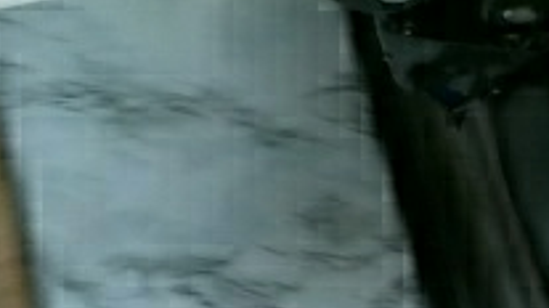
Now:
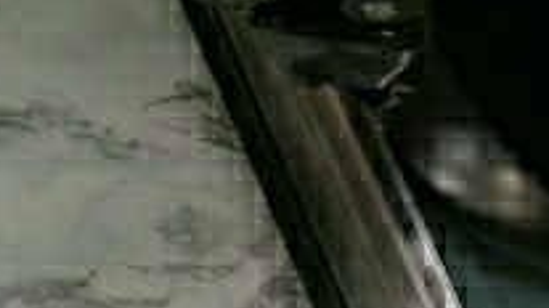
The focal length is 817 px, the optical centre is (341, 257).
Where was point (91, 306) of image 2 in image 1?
[228, 285]
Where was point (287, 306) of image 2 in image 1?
[417, 304]
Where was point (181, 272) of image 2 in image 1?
[316, 259]
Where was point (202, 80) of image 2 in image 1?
[356, 76]
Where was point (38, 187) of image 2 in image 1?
[194, 169]
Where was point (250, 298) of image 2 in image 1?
[380, 292]
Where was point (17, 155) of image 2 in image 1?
[179, 138]
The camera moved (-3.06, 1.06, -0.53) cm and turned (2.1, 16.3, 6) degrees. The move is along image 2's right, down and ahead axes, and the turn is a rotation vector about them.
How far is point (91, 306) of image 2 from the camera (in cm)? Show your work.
In image 1: (228, 285)
Lens distortion: small
With the camera's turn undone = (228, 285) rotated by (-2.1, -16.3, -6) degrees = (-20, 345)
Disparity in x = -20 − 91 = -111 px
Pixels from centre = -20 − 341 = -361 px
Depth = (focal length × move right − pixels from centre × move ahead) / disparity = (817 × (-3.06) − (-361) × (-0.53)) / (-111) = (-2500.02 − 191.33) / (-111) = -2691.35 / (-111) = 24.2 cm
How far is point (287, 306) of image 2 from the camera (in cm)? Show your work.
In image 1: (417, 304)
Lens distortion: small
With the camera's turn undone = (417, 304) rotated by (-2.1, -16.3, -6) degrees = (189, 339)
Disparity in x = 189 − 287 = -98 px
Pixels from centre = 189 − 341 = -152 px
Depth = (focal length × move right − pixels from centre × move ahead) / disparity = (817 × (-3.06) − (-152) × (-0.53)) / (-98) = (-2500.02 − 80.56) / (-98) = -2580.58 / (-98) = 26.3 cm
